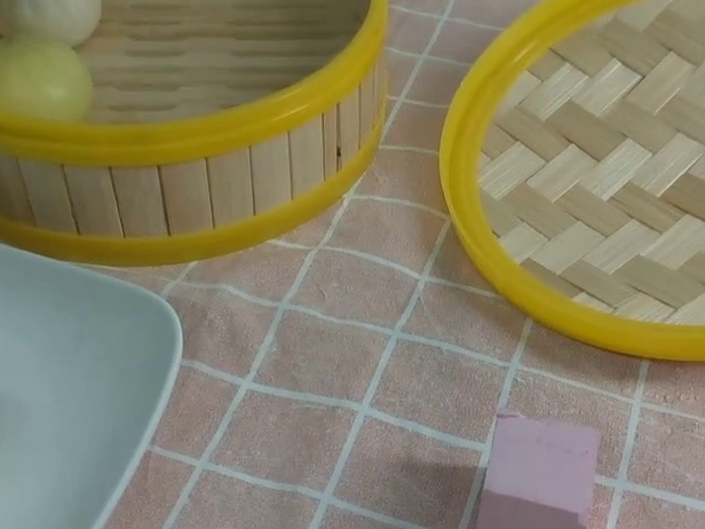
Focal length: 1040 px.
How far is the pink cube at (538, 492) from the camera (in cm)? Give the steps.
Real size: about 3.3 cm
Endpoints: (485, 482), (591, 502)
Size in pixels = sqrt((591 - 485)^2 + (502 - 482)^2) = 108 px
Distance = focal length * real size / size in pixels = 1040 * 3.3 / 108 = 31.8 cm
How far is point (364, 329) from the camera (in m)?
0.416
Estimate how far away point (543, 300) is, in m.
0.410
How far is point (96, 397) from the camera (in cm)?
38.6
